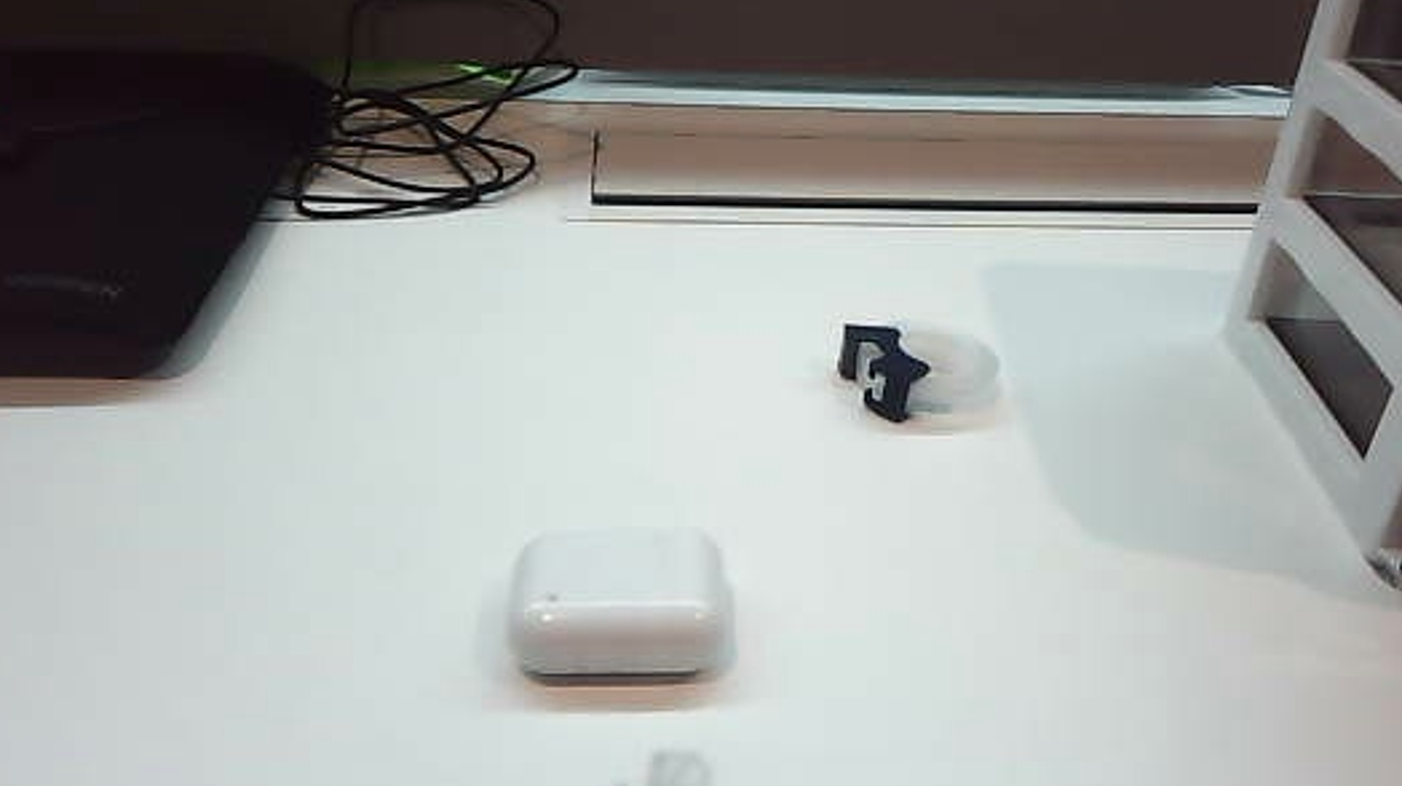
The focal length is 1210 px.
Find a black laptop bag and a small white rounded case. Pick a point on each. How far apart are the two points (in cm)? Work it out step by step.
Black laptop bag: at (57, 209), depth ≈ 46.5 cm
Small white rounded case: at (622, 602), depth ≈ 30.5 cm
Difference across the image ≈ 26.1 cm
Depth difference = 46.5 − 30.5 = 16.0 cm
Distance = √(difference across the image² + depth difference²) = √(26.1² + 16.0²) = 30.6 cm
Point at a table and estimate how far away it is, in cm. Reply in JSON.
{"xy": [231, 731], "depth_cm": 28.5}
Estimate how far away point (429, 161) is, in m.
0.583
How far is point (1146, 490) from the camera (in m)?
0.385
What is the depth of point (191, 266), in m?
0.438
